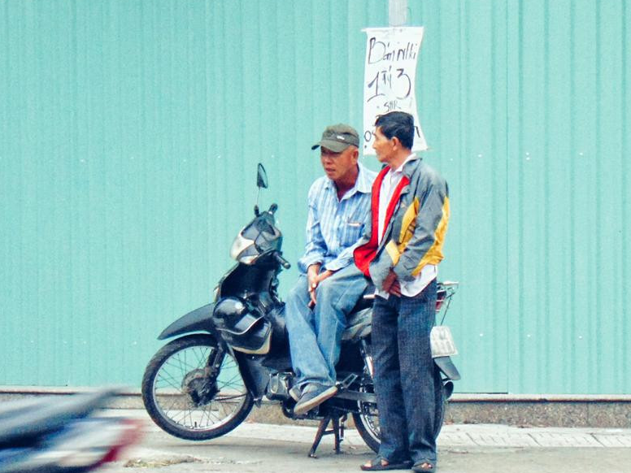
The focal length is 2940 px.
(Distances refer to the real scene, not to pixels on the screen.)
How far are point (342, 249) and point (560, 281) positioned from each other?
2465 mm

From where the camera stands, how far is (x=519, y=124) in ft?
62.2

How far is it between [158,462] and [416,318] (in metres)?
1.76

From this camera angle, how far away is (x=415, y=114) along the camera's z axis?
1688cm

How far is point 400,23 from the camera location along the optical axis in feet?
55.9

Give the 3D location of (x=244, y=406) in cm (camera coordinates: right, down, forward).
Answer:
(-43, 102, 1761)

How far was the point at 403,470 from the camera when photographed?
52.1 ft

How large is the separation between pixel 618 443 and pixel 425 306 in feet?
8.07

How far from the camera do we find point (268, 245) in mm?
17076

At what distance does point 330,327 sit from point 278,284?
1380 millimetres

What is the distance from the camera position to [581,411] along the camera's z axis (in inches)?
745

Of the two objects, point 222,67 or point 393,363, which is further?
point 222,67

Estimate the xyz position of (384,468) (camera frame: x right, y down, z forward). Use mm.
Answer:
(372, 1257, 15917)

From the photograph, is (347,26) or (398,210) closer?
(398,210)

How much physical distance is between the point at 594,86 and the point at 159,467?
4.39 meters

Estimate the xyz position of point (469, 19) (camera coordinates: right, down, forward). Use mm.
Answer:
(992, -1396, 18966)

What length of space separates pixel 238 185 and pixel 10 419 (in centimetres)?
1329

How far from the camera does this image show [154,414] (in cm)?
1765

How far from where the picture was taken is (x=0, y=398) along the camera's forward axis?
20.0 m

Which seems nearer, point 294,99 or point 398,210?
point 398,210

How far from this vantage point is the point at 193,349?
1817 cm
